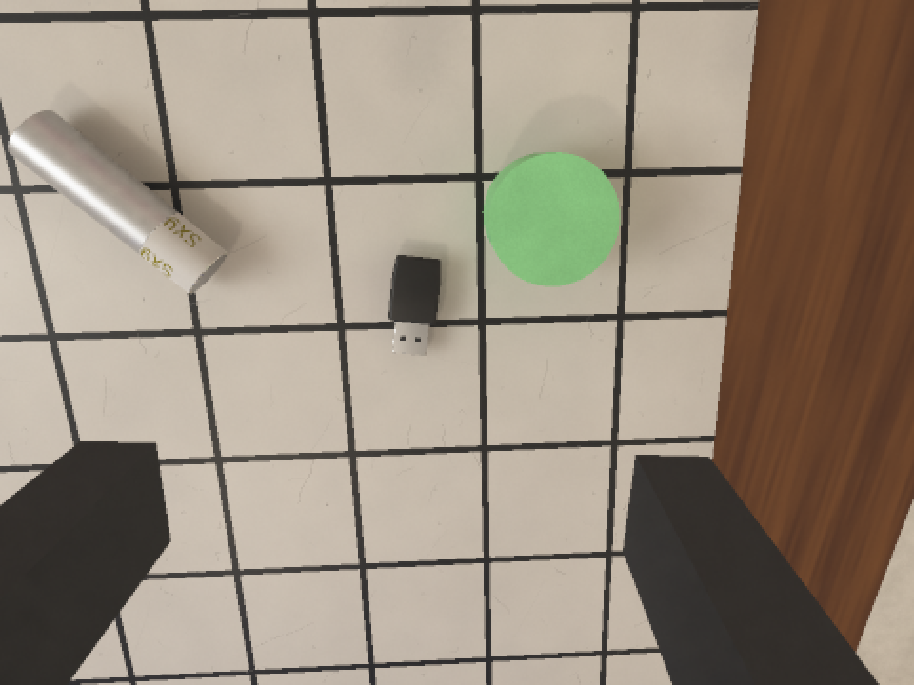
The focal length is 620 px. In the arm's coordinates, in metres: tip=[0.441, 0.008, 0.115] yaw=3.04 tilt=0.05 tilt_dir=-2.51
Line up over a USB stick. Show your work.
USB stick: at (414, 301)
Going straight down, the gripper lands at: (419, 323)
Error right in the picture ≈ -0.002 m
Error up in the picture ≈ 0.008 m
Picture right, in the arm's axes = (cos(yaw), sin(yaw)) = (cos(3.04), sin(3.04)) = (-0.995, 0.101)
Picture up, in the arm's axes = (-sin(yaw), cos(yaw)) = (-0.101, -0.995)
Move = error right * picture right + error up * picture up = -0.002 * (-0.995, 0.101) + 0.008 * (-0.101, -0.995) = (0.001, -0.008) m
Target = tip + move = (0.441, 0.008) + (0.001, -0.008) = (0.442, 0.000) m
Length of the move = sqrt(0.001^2 + (-0.008)^2) = 0.008 m
Lined up to begin with (within 0.02 m)? 0.008 < 0.02, so yes
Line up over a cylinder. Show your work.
Cylinder: at (551, 217)
Going straight down, the gripper lands at: (419, 323)
Error right in the picture ≈ 0.040 m
Error up in the picture ≈ 0.038 m
Picture right, in the arm's axes = (cos(yaw), sin(yaw)) = (cos(3.04), sin(3.04)) = (-0.995, 0.101)
Picture up, in the arm's axes = (-sin(yaw), cos(yaw)) = (-0.101, -0.995)
Move = error right * picture right + error up * picture up = 0.040 * (-0.995, 0.101) + 0.038 * (-0.101, -0.995) = (-0.044, -0.034) m
Target = tip + move = (0.441, 0.008) + (-0.044, -0.034) = (0.397, -0.026) m
Length of the move = sqrt((-0.044)^2 + (-0.034)^2) = 0.056 m
Lined up to begin with (within 0.02 m)? 0.056 >= 0.02, so no
